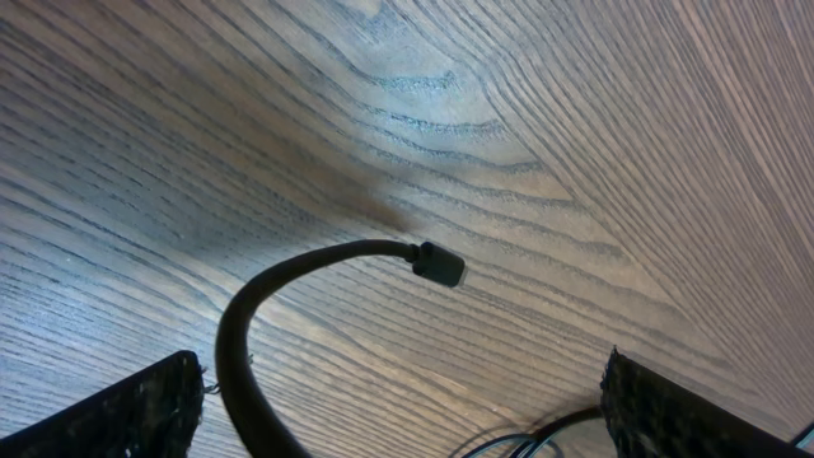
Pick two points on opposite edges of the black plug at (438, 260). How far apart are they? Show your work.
Physical size ≈ 1.7 cm
Opposite edges: (431, 280), (444, 248)
Apparent size = √((444 - 431)² + (280 - 248)²) = 35 px
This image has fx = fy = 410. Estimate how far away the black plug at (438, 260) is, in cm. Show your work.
Distance = focal length × physical size / apparent size = 410 × 1.7 / 35 = 19.9 cm
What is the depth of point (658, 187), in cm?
22.8
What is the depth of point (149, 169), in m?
0.148
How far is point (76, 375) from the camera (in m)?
0.169
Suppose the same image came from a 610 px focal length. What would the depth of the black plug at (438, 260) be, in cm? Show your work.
Distance = focal length × physical size / apparent size = 610 × 1.7 / 35 = 29.6 cm
